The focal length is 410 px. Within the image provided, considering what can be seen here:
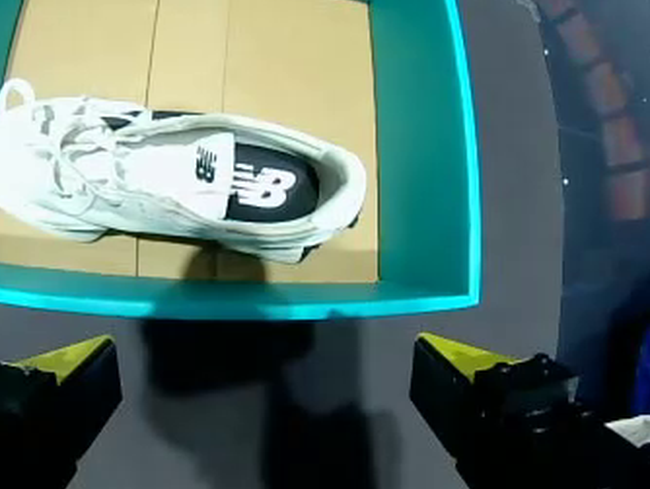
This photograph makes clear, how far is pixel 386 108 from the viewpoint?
0.356 m

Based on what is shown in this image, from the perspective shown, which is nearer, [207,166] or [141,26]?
[207,166]

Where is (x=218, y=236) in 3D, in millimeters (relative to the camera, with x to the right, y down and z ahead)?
(-65, -4, 249)

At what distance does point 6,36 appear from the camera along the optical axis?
0.253 metres

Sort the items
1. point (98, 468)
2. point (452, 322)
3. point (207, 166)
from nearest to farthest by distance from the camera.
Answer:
point (207, 166) → point (98, 468) → point (452, 322)

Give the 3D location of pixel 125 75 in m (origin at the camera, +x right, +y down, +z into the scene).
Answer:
(-0.169, -0.144, 0.303)

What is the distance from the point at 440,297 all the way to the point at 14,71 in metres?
0.391

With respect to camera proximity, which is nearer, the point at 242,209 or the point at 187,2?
the point at 242,209

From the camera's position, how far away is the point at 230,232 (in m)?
0.242

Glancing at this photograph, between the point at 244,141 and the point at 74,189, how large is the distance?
11.5cm

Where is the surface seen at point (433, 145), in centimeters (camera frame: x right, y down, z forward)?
(8.0, -7.0, 29.0)

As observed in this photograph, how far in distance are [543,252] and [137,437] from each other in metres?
0.478

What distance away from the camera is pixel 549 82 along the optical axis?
47.1cm

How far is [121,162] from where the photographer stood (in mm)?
222

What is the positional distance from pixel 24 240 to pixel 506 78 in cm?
54.0

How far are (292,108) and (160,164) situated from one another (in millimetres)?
159

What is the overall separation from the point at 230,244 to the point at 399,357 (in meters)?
0.213

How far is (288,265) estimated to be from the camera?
1.145ft

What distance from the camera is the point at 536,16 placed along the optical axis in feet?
1.552

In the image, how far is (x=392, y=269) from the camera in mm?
352

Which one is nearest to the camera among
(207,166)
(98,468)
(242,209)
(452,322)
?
(207,166)

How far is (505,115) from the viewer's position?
438 millimetres

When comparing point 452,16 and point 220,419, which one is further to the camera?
point 220,419
